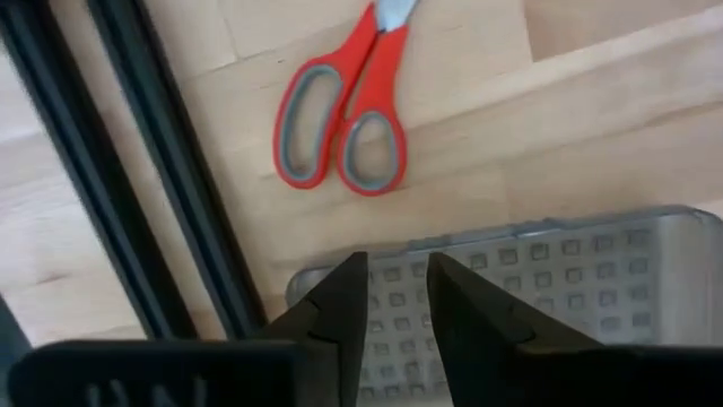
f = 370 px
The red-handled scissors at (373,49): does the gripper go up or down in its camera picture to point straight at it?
up
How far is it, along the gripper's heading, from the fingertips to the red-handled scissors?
10.3 centimetres
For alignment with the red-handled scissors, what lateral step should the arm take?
left by 0.6 centimetres
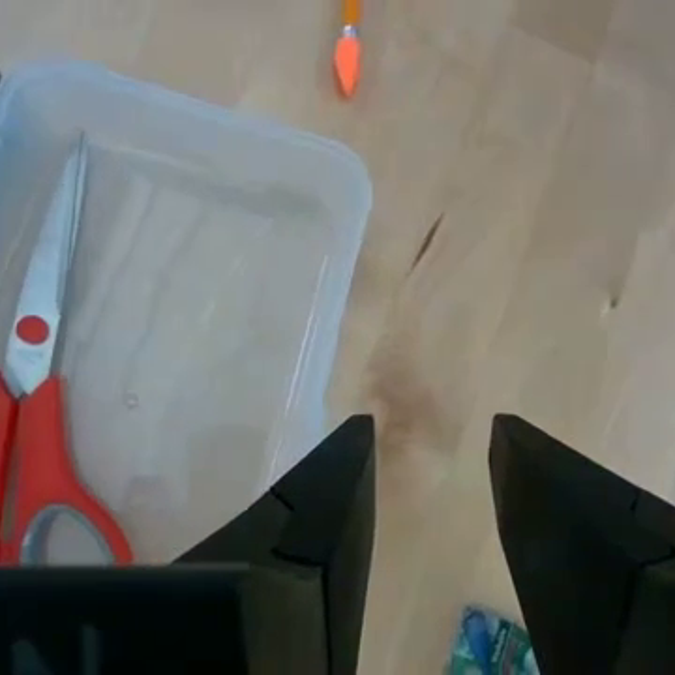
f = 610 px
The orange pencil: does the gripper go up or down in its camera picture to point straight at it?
up
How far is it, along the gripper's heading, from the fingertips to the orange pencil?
20.6 centimetres
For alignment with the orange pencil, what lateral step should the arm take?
left by 2.1 centimetres
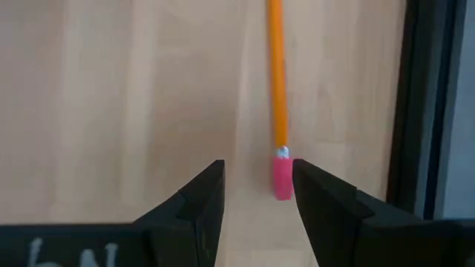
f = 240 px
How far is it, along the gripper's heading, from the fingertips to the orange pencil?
2.7 centimetres
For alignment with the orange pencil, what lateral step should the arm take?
right by 1.4 centimetres
